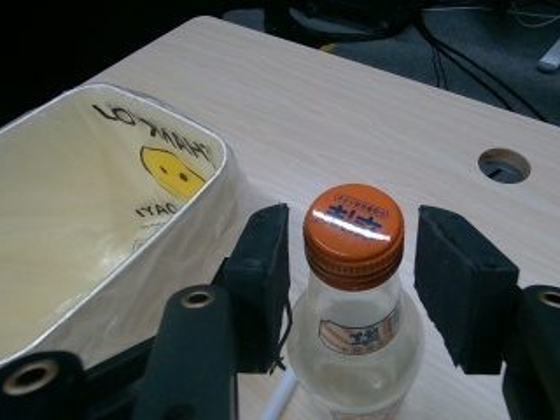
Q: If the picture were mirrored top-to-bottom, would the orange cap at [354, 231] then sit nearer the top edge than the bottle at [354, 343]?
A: no
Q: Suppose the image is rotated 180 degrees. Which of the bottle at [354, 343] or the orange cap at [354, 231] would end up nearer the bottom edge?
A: the orange cap
